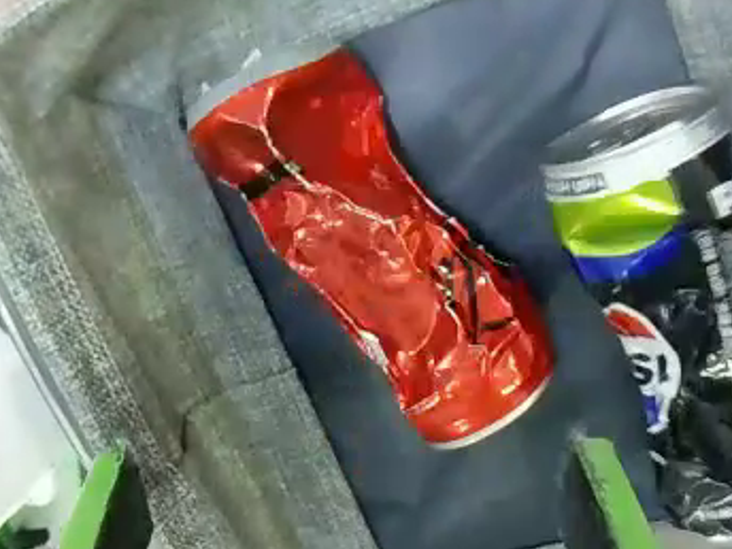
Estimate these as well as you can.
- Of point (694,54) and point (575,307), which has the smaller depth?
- Point (694,54).
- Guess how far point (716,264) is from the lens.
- 7.4 in.
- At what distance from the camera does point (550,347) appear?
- 8.8 in.
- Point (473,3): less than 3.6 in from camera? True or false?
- False.
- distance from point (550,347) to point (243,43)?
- 5.2 in.
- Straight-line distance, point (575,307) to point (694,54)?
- 3.5 in.
